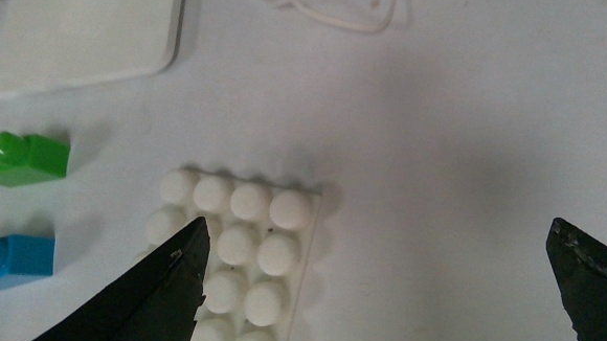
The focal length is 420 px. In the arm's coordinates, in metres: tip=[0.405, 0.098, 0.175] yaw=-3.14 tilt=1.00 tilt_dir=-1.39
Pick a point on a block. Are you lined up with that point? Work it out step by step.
Block: at (31, 158)
Going straight down, the gripper lands at: (425, 296)
Gap right in the picture ≈ -0.316 m
Gap up in the picture ≈ 0.108 m
Picture right, in the arm's axes = (cos(yaw), sin(yaw)) = (cos(-3.14), sin(-3.14)) = (-1.000, -0.002)
Picture up, in the arm's axes = (-sin(yaw), cos(yaw)) = (0.002, -1.000)
Move = gap right × picture right + gap up × picture up = -0.316 × (-1.000, -0.002) + 0.108 × (0.002, -1.000) = (0.316, -0.107) m
Goal = tip + move = (0.405, 0.098) + (0.316, -0.107) = (0.721, -0.009) m
Length of the move = √(0.316² + (-0.107)²) = 0.334 m
Lined up (within 0.02 m)? 0.334 ≥ 0.02, so no
